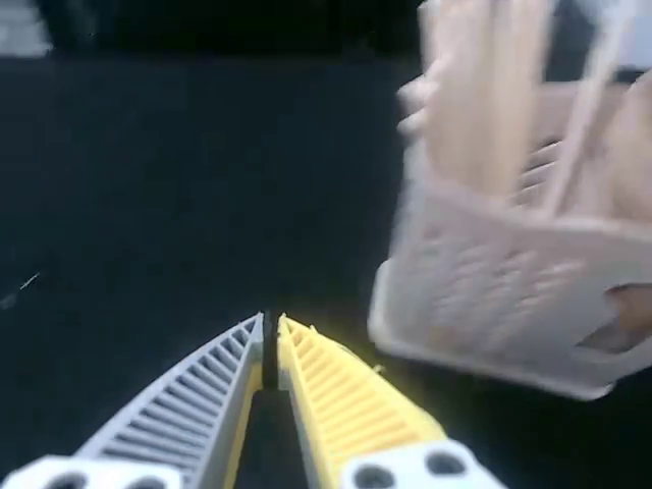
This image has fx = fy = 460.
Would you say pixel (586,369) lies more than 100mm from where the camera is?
yes
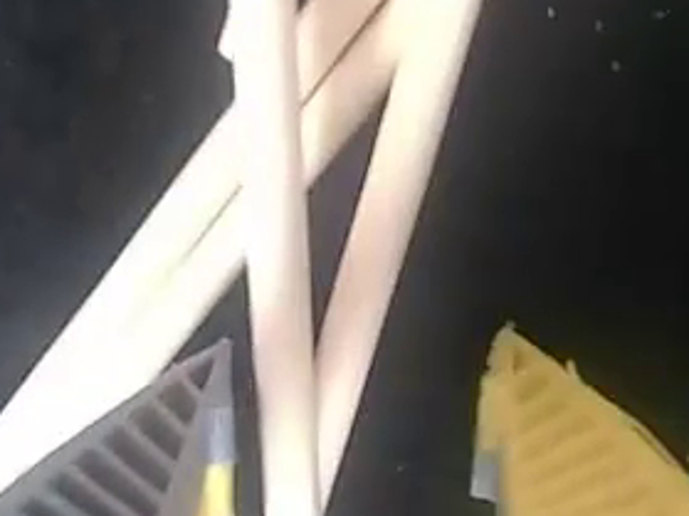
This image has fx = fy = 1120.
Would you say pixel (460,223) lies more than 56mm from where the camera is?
yes
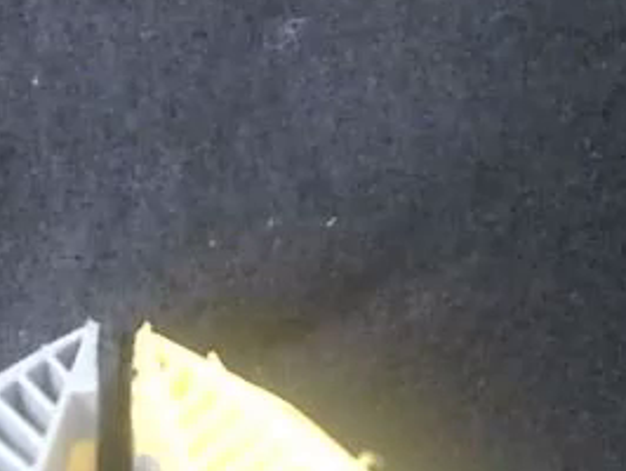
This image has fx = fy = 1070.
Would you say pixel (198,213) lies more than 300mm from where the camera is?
no
